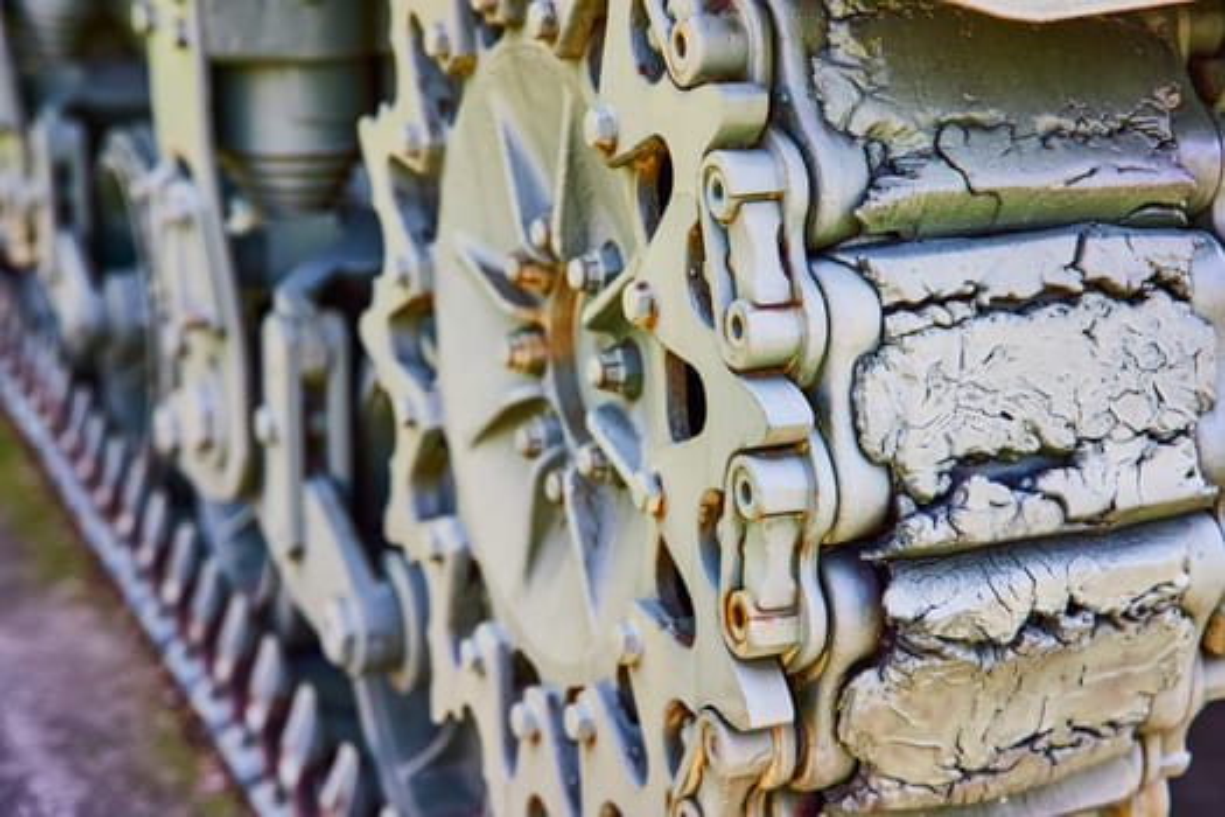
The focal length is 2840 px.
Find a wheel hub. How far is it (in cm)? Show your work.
Location: (542, 358)
Edges: (509, 36), (565, 680)
Size in the image = sqrt((565 - 509)**2 + (680 - 36)**2) = 646 px
True size ~ 36.0 cm
Depth = focal length * true size / size in the image = 2840 * 36.0 / 646 = 158.3 cm
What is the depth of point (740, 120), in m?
1.315
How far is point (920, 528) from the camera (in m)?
1.325
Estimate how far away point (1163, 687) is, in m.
1.432
